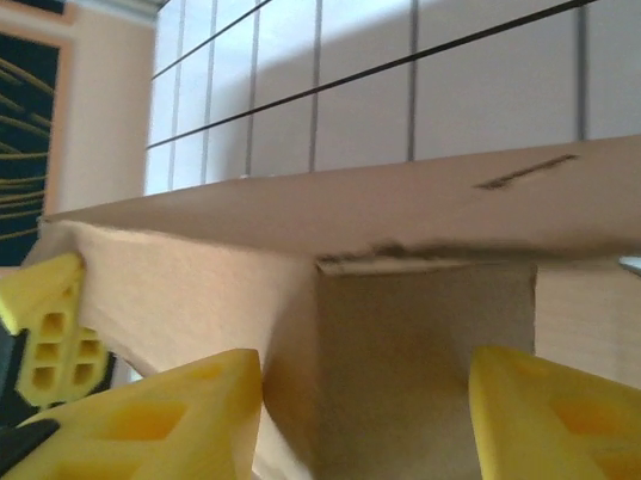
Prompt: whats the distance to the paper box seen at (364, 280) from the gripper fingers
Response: Roughly 2.3 cm.

